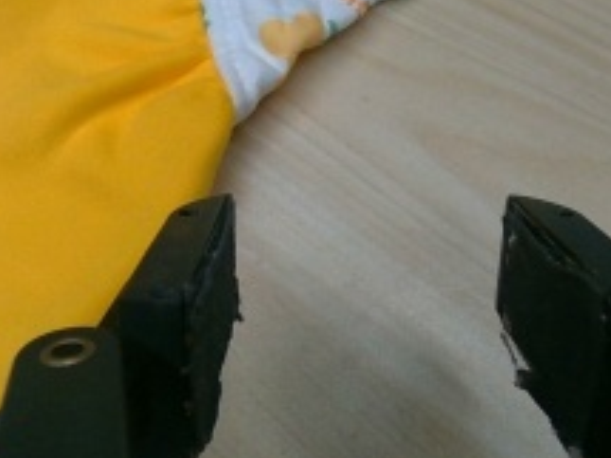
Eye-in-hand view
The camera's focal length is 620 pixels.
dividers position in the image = no dividers visible
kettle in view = no
